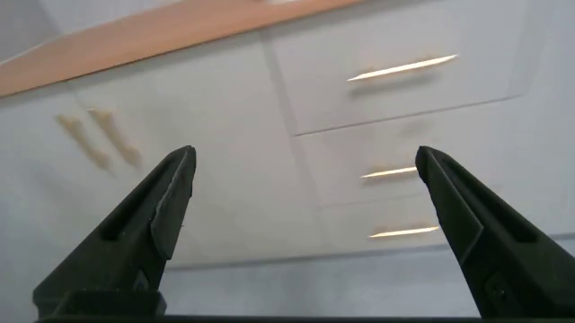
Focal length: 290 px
Ranking the stacked drawers @ (405, 66) and the point at (225, 275) by depth, the farther comes out as the point at (225, 275).
Between the point at (394, 67) and the point at (243, 205), the one lying at greater depth is the point at (243, 205).
Relative to the camera, the point at (415, 209) sits at a depth of 76 cm.
From the lens, the point at (317, 179) is about 69 cm away.
